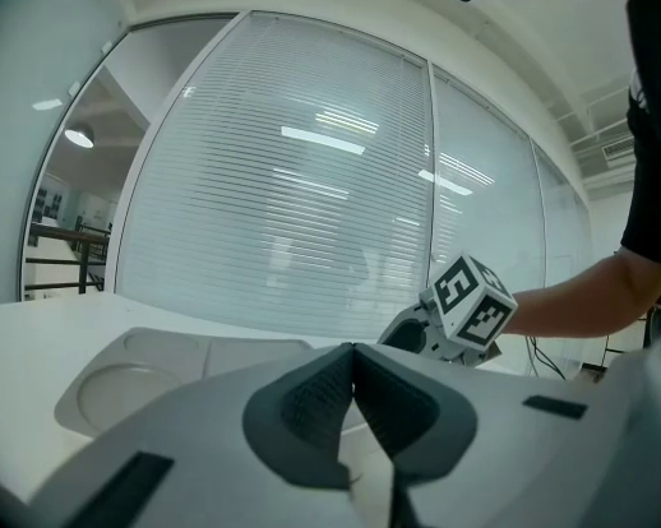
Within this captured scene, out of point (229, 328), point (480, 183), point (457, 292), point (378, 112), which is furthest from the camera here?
point (480, 183)

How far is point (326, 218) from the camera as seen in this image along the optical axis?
23.82 inches

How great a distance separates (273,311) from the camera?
573mm

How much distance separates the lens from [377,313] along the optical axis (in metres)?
0.64

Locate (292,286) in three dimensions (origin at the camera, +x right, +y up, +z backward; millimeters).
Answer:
(-115, -68, -585)

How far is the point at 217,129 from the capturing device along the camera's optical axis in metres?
0.53

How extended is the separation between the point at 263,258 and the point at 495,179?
1211mm

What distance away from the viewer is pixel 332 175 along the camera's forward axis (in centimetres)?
60.8

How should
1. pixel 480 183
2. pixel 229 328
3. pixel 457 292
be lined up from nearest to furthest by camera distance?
1. pixel 457 292
2. pixel 229 328
3. pixel 480 183

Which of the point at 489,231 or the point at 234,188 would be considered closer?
the point at 234,188

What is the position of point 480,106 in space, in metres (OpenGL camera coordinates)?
(0.960, 1.019, -0.791)

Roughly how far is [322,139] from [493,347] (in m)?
0.73

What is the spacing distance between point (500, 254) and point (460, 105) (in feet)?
2.92

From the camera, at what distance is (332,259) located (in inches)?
23.97

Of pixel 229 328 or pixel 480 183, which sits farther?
pixel 480 183

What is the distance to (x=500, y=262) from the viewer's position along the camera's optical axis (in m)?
0.77

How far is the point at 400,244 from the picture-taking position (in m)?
0.66

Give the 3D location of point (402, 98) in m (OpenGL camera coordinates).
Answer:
(0.322, 0.767, -0.670)

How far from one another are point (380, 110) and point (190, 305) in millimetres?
1005

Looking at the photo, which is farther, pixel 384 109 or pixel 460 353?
pixel 384 109

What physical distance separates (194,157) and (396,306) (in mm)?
854

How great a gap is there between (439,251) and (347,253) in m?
0.38

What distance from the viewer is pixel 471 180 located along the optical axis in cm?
73.6
